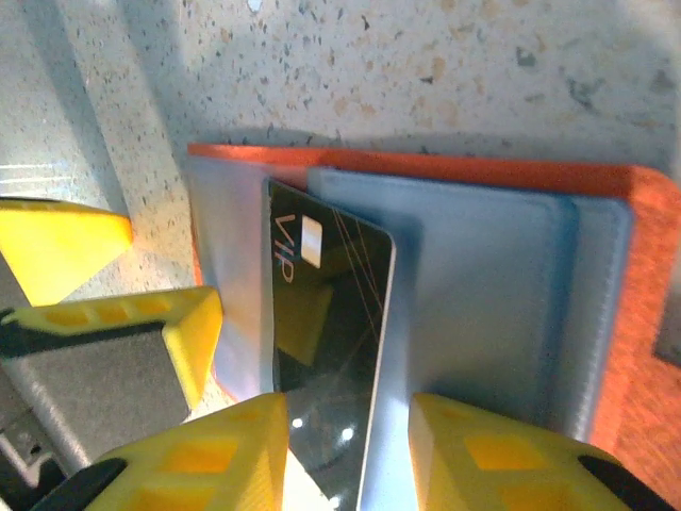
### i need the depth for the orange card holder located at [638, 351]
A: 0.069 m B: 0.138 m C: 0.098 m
A

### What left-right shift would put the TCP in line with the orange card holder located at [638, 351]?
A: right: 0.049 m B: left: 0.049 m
A

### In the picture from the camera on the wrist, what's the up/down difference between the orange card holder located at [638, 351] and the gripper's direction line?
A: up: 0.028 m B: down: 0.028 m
A

